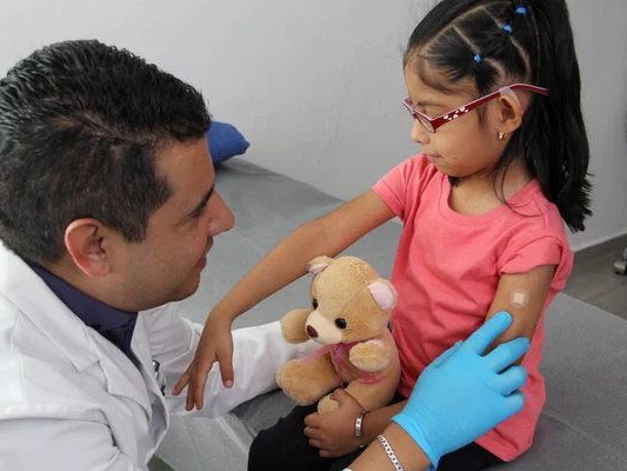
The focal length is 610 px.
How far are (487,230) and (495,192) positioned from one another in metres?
0.07

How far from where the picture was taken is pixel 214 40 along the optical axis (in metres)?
2.06

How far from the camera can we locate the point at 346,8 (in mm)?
2249

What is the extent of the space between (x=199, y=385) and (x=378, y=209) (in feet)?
1.46

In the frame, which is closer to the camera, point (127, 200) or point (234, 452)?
point (127, 200)

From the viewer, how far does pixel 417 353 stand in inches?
40.8

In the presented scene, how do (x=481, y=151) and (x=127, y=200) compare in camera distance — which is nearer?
(x=127, y=200)

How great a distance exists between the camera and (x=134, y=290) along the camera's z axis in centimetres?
85

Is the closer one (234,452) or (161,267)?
(161,267)

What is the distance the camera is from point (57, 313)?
0.81 meters

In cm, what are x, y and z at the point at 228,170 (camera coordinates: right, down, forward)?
(-29, -22, 208)

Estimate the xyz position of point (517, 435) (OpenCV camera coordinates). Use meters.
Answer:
(0.33, 0.32, 0.99)

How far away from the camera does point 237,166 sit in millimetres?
2128

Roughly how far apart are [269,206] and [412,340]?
93cm

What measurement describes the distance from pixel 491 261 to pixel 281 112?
1.48 metres

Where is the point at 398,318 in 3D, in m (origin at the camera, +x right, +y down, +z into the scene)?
(0.15, 0.15, 1.07)

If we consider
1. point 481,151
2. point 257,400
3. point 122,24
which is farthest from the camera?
point 122,24

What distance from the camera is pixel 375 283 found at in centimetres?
92

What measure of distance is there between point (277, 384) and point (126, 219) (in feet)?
1.86

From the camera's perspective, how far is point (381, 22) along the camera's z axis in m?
2.34

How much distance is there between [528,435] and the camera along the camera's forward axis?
1.01 m

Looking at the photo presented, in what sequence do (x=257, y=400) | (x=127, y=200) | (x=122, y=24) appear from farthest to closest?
(x=122, y=24) → (x=257, y=400) → (x=127, y=200)

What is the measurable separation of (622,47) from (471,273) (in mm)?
2484
